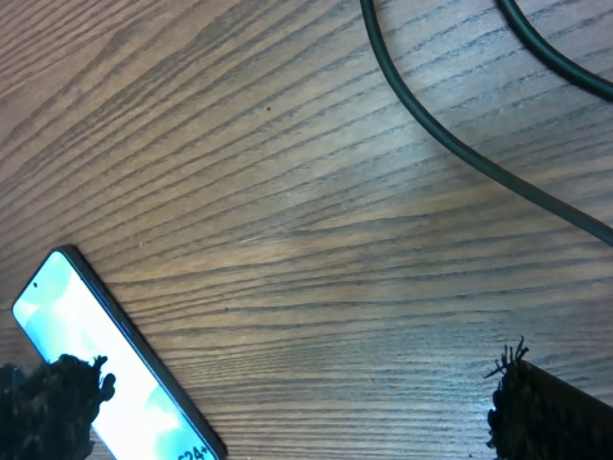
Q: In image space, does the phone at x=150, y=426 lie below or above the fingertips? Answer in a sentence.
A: In the photo, the phone at x=150, y=426 is below the fingertips.
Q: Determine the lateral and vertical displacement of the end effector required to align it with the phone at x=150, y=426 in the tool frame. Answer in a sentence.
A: The sideways and vertical offset from the gripper's axis to the phone at x=150, y=426 is 8.9 cm to the left and 13.4 cm down.
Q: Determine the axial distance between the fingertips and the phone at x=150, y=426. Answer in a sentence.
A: Only counting the approach direction, the phone at x=150, y=426 is forward of the fingertip plane by 9.8 cm.
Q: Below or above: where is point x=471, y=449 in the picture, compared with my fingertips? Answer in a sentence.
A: In the picture, point x=471, y=449 is below the fingertips.
